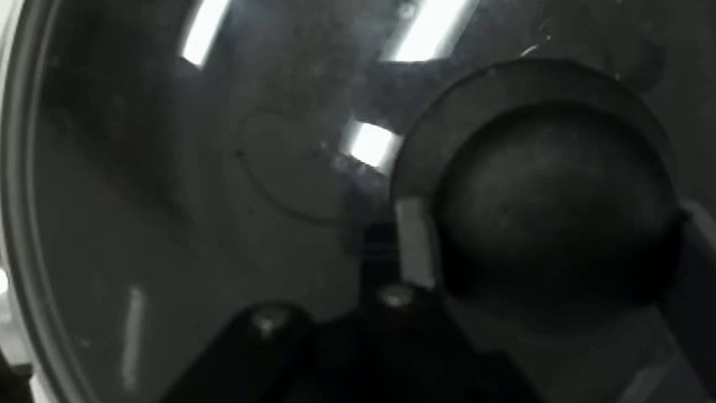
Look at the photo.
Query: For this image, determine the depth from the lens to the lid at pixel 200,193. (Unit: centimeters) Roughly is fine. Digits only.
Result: 22
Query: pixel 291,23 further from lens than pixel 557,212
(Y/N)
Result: Y
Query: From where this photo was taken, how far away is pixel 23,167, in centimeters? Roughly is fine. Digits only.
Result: 21
